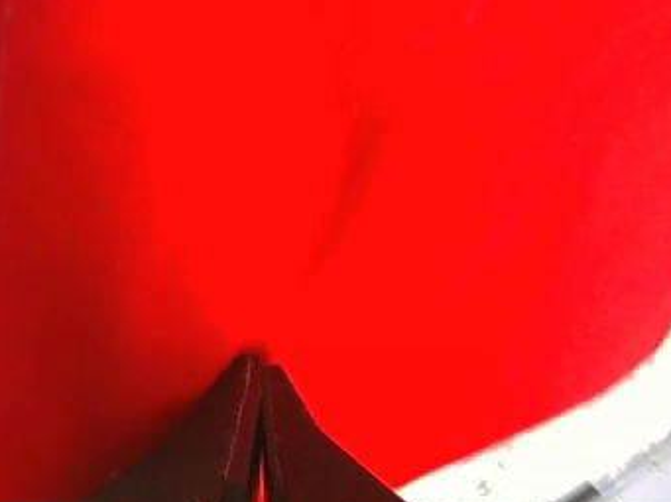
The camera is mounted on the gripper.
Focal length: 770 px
Estimate the distance from the camera to the spot at pixel [16, 52]. In inches, please. Answer: 3.1 inches.
Estimate the distance from the camera to the spot at pixel [276, 247]. In inches, please. Answer: 4.8 inches.
Estimate the distance from the camera to the spot at pixel [244, 73]. In inches, please. Answer: 3.9 inches.
Estimate the distance from the camera to the spot at pixel [97, 294]. In inches, please. Answer: 4.0 inches.
Estimate the distance from the camera to the spot at pixel [229, 174]. In inches, please. Answer: 4.2 inches.
Estimate the distance from the camera to the spot at pixel [191, 105]. In inches, please. Answer: 3.8 inches.
What's the 3D distance the spot at pixel [239, 495] to the spot at pixel [191, 105]? In inches, please. Answer: 1.9 inches.
